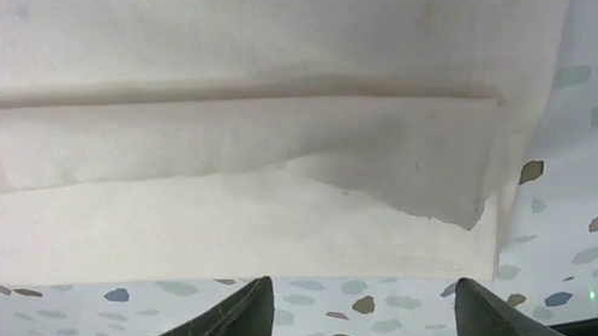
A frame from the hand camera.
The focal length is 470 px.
Forward distance along the gripper's pointing direction, fingertips to the cloth seen at <204, 105>? Report lengths in meters. Digits only. Answer: 0.033
Which side of the fingers is the cloth seen at <204, 105> on, and how far over? Report lengths in meters. Digits only. Use signs: + is right. Answer: -0.046
